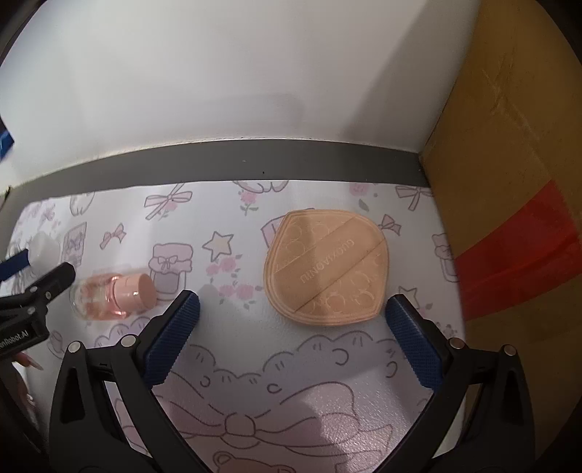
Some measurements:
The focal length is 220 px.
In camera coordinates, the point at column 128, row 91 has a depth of 116 millimeters.
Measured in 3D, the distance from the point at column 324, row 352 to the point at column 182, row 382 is 78 millimeters.
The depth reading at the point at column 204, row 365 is 94 millimeters.
